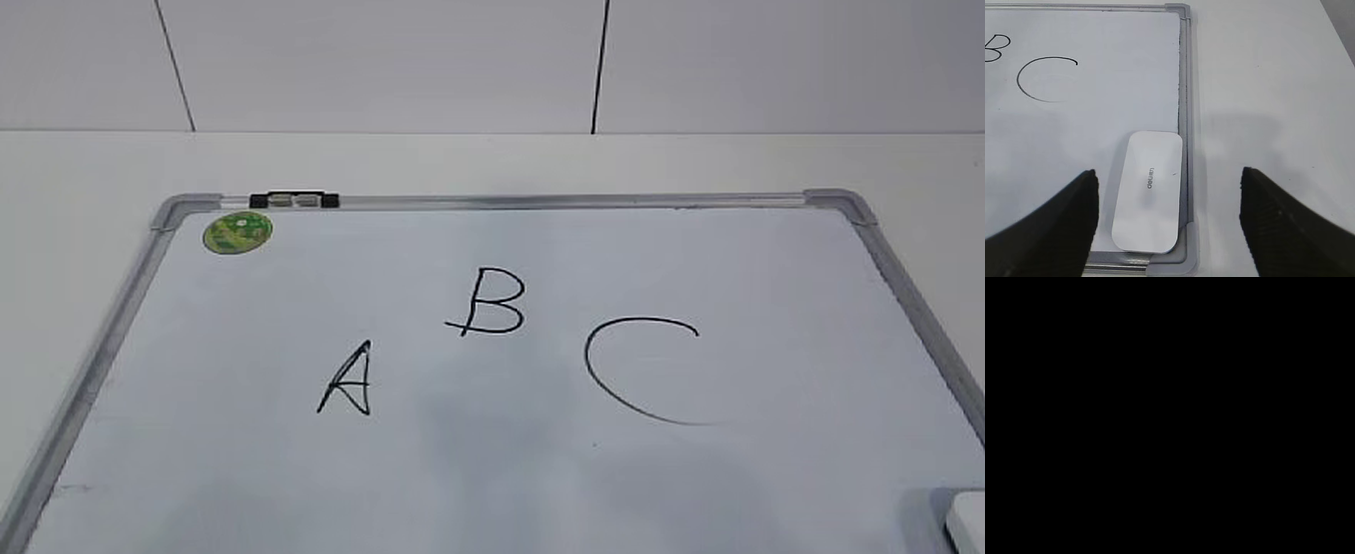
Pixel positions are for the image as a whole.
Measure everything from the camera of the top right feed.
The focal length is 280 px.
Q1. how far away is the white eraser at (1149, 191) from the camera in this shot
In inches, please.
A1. 11 inches

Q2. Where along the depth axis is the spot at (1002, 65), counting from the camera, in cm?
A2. 43 centimetres

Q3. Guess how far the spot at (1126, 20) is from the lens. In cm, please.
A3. 50 centimetres

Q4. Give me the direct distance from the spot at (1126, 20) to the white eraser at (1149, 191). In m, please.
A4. 0.34 metres

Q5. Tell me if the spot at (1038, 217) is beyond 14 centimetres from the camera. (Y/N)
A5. N

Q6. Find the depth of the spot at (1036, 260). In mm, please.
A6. 68 millimetres

